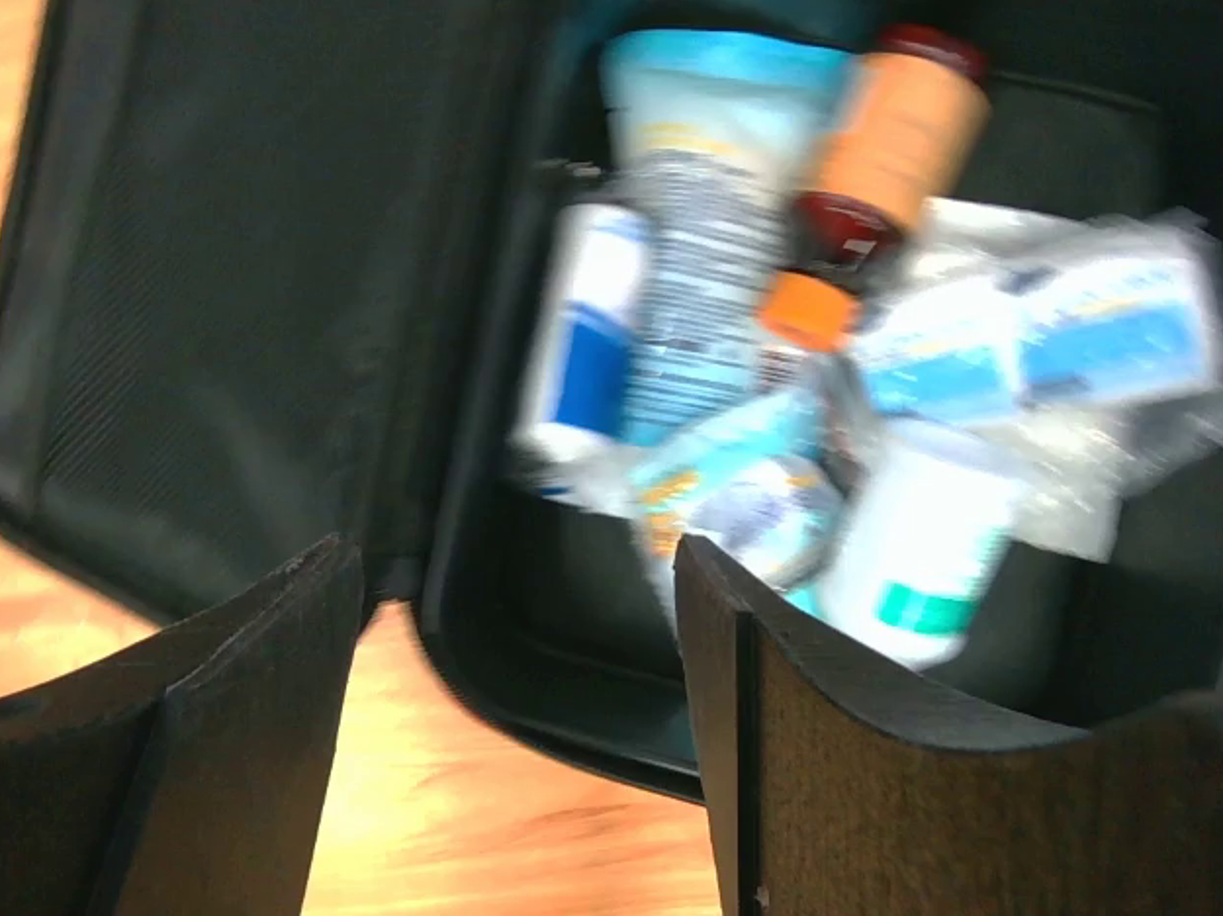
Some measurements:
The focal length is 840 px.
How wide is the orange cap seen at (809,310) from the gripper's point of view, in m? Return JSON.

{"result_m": 0.028}

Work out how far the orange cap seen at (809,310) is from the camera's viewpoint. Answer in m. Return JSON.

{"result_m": 0.265}

